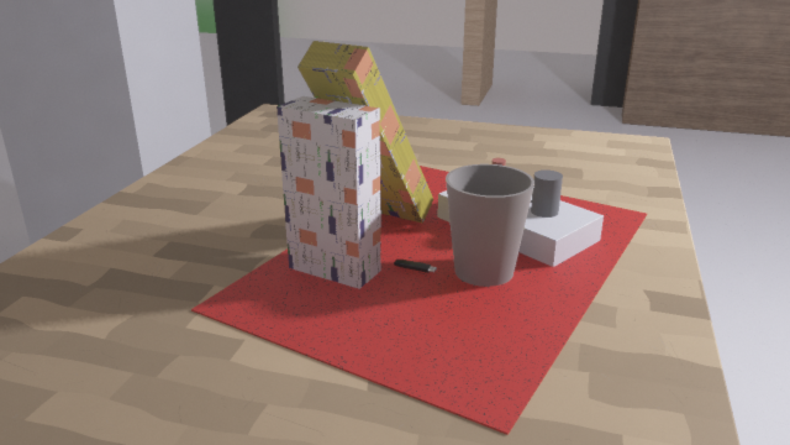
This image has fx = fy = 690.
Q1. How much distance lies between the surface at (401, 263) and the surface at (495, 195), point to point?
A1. 12.1 cm

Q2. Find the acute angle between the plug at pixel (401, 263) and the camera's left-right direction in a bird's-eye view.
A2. 22°

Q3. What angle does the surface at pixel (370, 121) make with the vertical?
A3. 1°

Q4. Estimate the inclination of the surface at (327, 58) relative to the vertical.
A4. 55°

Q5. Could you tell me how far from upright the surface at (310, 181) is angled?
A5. 0°

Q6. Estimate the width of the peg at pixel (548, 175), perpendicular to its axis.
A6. 3.1 cm

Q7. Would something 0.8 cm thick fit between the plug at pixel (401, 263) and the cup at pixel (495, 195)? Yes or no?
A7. yes

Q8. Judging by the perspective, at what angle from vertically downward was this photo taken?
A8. 64°

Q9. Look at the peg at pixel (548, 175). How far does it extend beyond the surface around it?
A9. 4.5 cm

